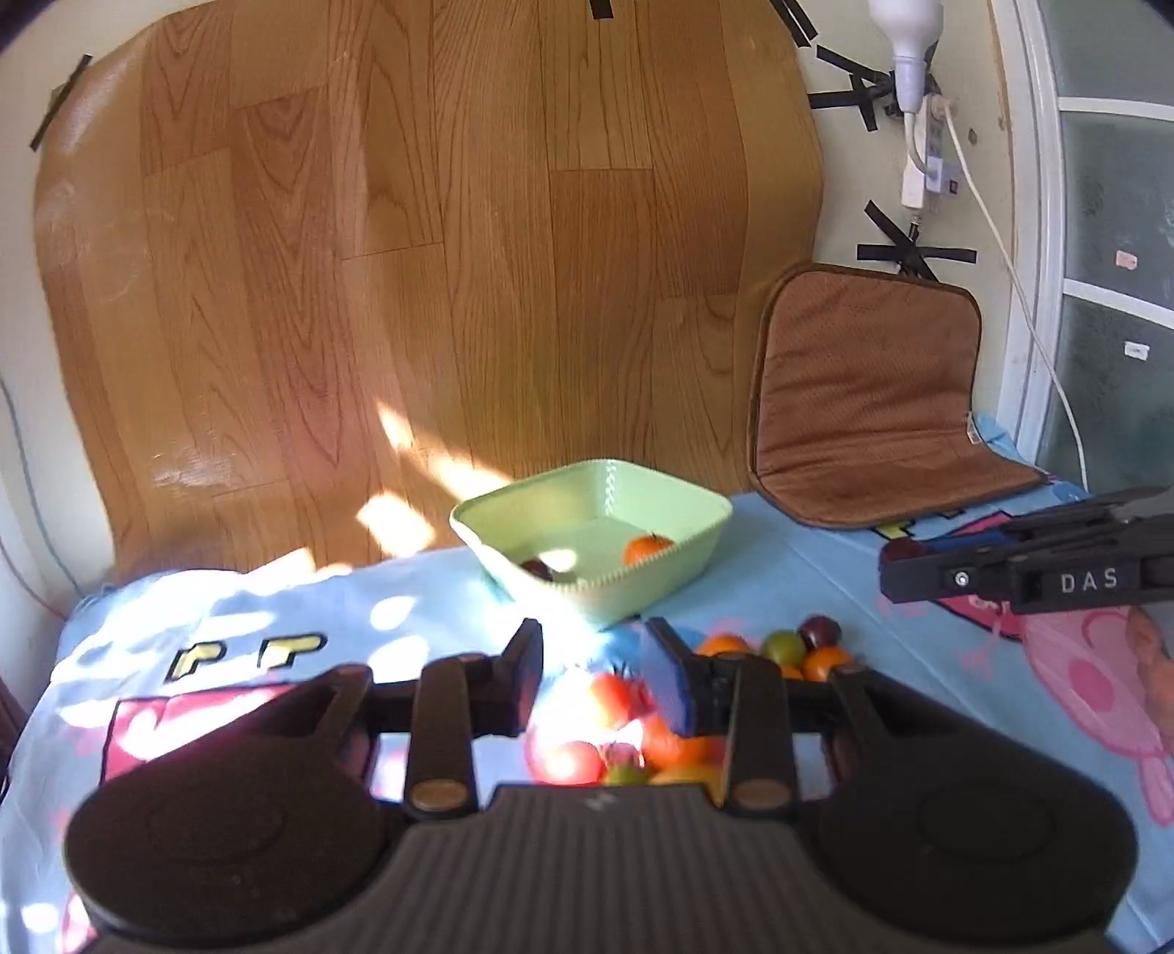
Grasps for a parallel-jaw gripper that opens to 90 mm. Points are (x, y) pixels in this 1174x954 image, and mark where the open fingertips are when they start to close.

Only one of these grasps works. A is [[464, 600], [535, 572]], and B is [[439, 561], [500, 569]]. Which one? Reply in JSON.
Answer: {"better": "A", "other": "off_balance"}

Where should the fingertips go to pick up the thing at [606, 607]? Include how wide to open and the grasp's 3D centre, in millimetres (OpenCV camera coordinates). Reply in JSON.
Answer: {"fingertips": [[476, 613], [543, 576]], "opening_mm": 58, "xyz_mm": [-60, 61, 364]}

